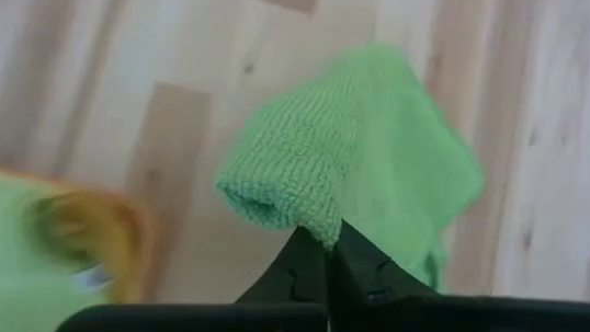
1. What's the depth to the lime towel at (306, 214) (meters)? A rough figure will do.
Around 0.09 m.
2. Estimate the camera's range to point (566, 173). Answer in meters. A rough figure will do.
0.27 m or so.
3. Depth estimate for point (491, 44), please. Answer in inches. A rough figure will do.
It's roughly 11 in from the lens.
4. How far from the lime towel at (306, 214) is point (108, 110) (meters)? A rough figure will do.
About 0.18 m apart.
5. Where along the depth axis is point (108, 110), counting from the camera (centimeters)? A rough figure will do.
Depth: 22 cm.
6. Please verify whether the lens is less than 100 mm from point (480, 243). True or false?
False.
